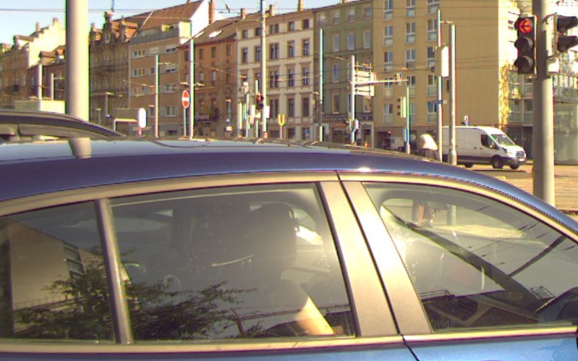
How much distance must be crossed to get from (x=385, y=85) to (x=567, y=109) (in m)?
28.7

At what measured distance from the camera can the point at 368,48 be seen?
77105 millimetres

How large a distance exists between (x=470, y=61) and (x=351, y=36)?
15937 mm

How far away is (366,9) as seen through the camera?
77495 millimetres

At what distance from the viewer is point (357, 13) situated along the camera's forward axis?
257ft

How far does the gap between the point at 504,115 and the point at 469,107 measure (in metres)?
3.51

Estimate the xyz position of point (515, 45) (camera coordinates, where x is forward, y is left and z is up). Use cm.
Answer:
(999, -329, 187)

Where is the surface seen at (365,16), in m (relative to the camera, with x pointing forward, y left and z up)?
(77.44, -8.57, 17.39)

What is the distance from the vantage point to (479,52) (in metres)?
66.9

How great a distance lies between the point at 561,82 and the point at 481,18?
13034 mm

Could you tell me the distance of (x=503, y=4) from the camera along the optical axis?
66680 millimetres

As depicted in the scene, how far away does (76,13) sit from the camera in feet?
28.4

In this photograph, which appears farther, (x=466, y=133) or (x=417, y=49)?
(x=417, y=49)

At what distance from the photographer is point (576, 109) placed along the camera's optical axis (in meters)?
49.3

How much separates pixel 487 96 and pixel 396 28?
1324cm

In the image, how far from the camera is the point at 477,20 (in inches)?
2638

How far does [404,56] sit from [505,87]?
456 inches

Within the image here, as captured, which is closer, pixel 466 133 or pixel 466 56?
pixel 466 133

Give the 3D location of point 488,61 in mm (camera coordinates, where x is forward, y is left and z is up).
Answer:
(66328, -19161, 10827)

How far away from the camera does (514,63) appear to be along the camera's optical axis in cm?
1002
